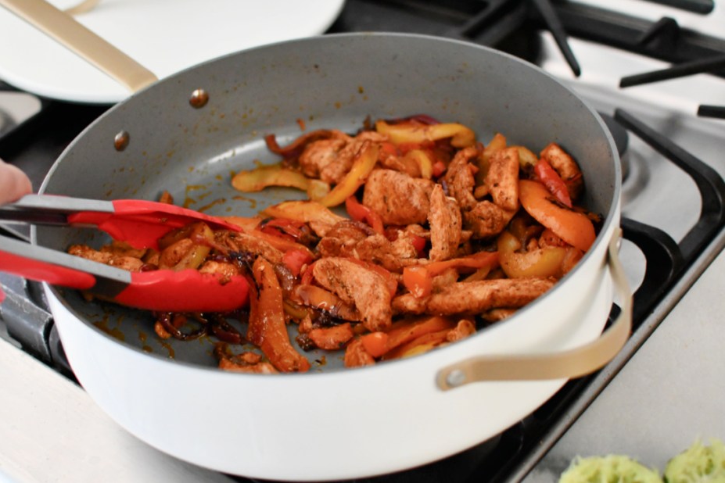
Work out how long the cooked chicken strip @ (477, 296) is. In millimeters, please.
73
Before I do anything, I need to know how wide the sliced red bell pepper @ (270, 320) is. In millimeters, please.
19
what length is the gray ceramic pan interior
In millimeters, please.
285
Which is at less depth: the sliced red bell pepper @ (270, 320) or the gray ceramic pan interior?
sliced red bell pepper
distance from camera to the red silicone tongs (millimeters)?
489
